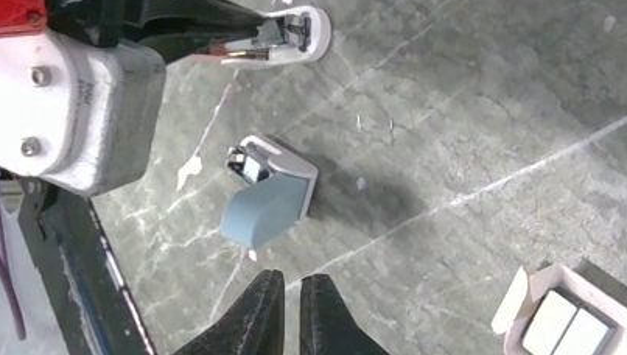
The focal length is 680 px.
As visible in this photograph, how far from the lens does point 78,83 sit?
176mm

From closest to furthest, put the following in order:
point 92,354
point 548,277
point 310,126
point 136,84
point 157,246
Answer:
point 136,84, point 548,277, point 310,126, point 157,246, point 92,354

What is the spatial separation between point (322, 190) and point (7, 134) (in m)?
0.181

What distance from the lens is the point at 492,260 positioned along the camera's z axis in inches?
10.58

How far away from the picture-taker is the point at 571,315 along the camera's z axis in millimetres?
237

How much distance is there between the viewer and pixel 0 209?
697mm

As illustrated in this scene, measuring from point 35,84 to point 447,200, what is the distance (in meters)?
0.172

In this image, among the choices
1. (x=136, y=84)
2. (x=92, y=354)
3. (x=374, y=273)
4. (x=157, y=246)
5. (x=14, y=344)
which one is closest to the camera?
(x=136, y=84)

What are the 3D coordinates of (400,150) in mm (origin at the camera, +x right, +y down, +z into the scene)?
(39, -12, 305)

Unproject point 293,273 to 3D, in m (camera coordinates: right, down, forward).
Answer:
(-0.011, 0.051, 0.360)

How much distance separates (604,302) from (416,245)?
88mm

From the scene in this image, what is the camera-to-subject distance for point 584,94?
9.50 inches

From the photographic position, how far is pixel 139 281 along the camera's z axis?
48.8 centimetres

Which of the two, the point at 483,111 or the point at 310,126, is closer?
the point at 483,111

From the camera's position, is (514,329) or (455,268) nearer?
(514,329)

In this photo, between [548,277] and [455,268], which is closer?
[548,277]

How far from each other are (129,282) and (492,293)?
310mm

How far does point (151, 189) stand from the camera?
47.2cm

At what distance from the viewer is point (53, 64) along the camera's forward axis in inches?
6.86

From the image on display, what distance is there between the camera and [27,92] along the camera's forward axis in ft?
0.590

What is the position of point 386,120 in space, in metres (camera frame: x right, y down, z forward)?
(0.034, -0.026, 0.311)

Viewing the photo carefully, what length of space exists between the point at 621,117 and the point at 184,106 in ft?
0.930

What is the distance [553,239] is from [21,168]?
0.600 ft
